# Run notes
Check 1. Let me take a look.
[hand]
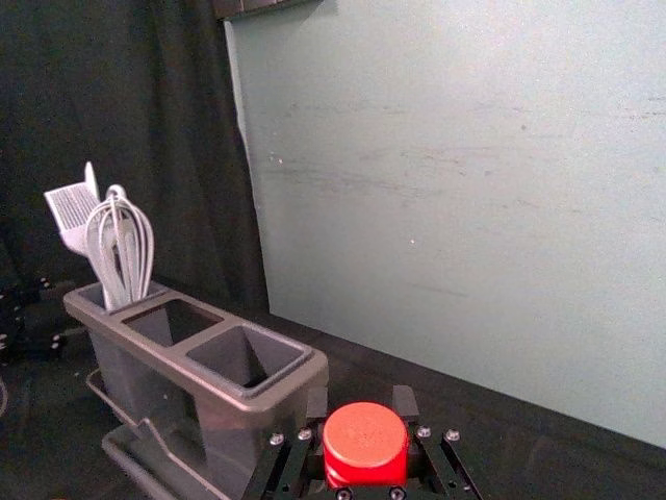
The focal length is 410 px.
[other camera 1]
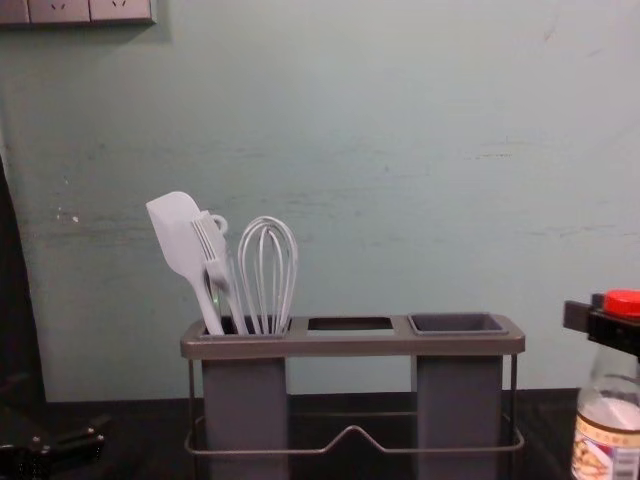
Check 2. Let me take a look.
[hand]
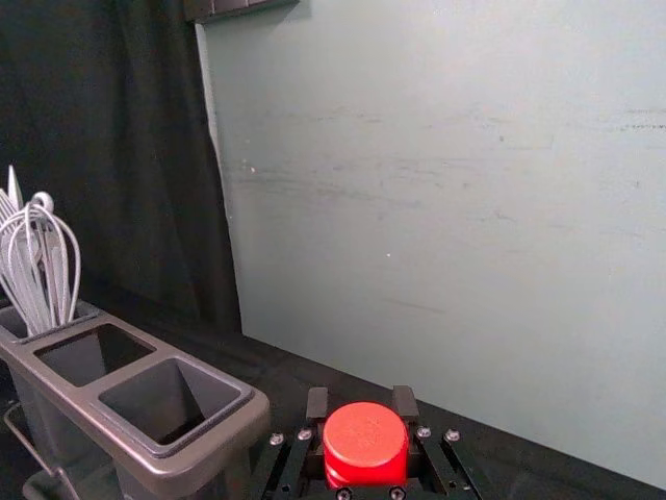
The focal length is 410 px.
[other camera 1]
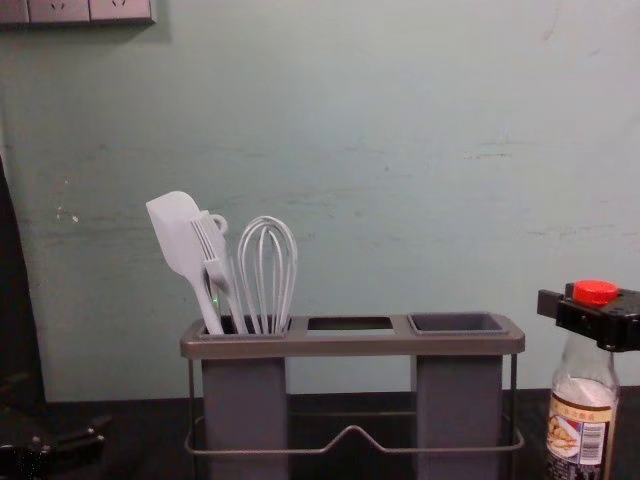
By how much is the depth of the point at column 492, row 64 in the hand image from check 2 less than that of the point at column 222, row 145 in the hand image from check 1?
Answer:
34.8 centimeters
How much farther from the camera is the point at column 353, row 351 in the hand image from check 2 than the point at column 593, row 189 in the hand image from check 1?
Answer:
28.6 centimeters
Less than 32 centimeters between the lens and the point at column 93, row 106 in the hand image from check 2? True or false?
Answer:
false
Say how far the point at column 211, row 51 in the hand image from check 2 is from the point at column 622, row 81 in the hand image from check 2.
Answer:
73.0 centimeters
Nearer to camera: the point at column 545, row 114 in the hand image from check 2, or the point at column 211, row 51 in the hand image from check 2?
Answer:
the point at column 545, row 114 in the hand image from check 2
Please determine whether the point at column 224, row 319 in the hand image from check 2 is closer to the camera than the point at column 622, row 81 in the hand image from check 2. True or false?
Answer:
false
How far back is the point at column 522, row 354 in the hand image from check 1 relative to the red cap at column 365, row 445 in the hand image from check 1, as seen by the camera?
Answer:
60.0 centimeters
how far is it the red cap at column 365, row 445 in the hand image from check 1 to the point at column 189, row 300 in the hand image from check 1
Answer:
22.1 centimeters
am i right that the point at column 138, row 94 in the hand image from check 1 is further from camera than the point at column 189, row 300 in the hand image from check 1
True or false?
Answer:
true
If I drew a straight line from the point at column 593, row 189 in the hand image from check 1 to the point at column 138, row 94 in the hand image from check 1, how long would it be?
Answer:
83.2 centimeters
